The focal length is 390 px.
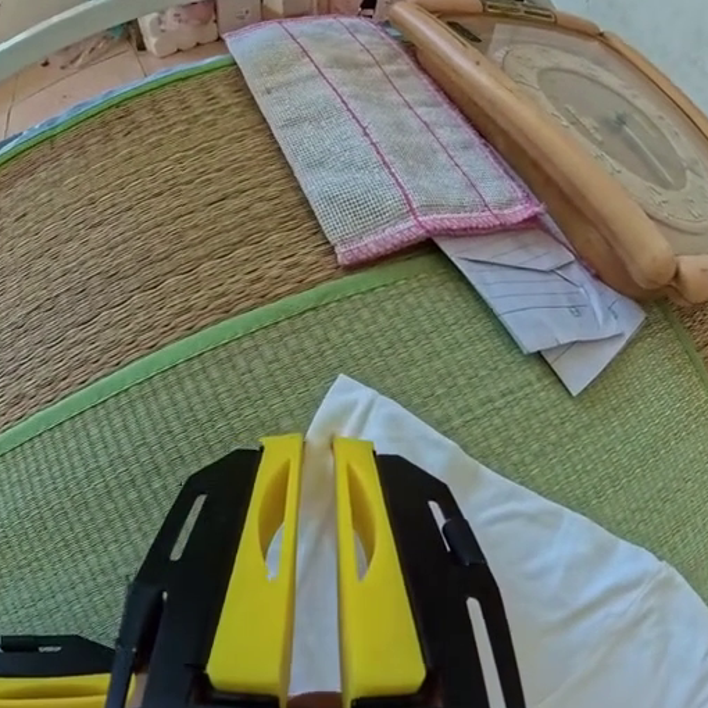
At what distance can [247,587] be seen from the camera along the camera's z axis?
63 millimetres

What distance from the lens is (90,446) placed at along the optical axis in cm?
17.3

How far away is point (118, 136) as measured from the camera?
267 millimetres

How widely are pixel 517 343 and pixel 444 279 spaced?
0.057 meters

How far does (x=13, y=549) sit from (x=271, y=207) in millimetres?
258

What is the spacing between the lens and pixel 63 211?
23.4 centimetres

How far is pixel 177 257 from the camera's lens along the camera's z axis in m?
0.225

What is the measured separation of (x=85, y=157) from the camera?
257mm

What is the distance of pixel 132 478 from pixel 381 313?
6.34 inches

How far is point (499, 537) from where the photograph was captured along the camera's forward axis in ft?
0.582

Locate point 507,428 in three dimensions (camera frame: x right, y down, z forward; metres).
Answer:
(0.085, 0.038, 0.205)

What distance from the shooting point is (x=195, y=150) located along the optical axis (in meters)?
0.262

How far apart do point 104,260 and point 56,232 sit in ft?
0.192

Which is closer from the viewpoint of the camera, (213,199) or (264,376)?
(264,376)

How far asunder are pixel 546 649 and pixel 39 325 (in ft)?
1.171

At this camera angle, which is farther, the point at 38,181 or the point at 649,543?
the point at 38,181

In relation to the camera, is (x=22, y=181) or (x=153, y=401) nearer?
(x=153, y=401)

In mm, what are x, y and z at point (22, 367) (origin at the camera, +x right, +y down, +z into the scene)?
(-200, -4, 187)

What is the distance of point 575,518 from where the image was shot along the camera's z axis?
7.38 inches

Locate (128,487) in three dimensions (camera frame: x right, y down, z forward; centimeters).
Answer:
(-11.5, 6.3, 16.7)

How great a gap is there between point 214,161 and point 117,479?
222 millimetres
